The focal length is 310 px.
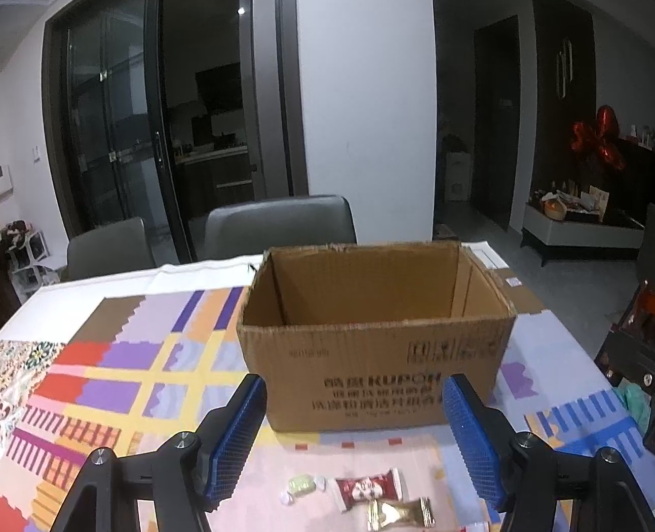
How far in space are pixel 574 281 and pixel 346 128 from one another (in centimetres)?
191.1

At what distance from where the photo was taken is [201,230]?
3006 mm

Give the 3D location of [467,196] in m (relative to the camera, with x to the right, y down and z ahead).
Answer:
(1.631, -0.860, 3.360)

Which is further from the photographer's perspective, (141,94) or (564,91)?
(564,91)

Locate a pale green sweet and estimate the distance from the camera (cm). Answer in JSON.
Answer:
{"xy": [303, 485], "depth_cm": 23.9}

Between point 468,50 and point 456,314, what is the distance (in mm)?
3690

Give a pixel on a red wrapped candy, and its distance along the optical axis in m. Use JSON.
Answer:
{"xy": [369, 487], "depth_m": 0.223}

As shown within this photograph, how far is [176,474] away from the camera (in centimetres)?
6.0

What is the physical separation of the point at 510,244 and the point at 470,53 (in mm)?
2290

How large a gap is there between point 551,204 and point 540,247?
0.41 m

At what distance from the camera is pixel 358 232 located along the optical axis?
59.11 inches

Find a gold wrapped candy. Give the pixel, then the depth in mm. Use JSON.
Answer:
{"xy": [399, 514], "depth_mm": 202}

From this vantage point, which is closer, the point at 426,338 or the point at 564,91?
the point at 426,338

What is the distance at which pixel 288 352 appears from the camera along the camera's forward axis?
0.24 meters

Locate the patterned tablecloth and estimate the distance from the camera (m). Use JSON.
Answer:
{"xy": [104, 384], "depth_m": 0.375}

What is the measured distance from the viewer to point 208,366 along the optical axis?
1.340 ft

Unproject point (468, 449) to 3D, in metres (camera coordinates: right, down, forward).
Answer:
(0.044, 0.058, 0.080)

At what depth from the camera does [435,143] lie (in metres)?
1.29

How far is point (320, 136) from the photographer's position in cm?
129.2

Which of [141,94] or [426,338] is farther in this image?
[141,94]

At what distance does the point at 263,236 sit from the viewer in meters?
0.74

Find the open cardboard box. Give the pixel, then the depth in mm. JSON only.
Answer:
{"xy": [378, 343], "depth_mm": 230}
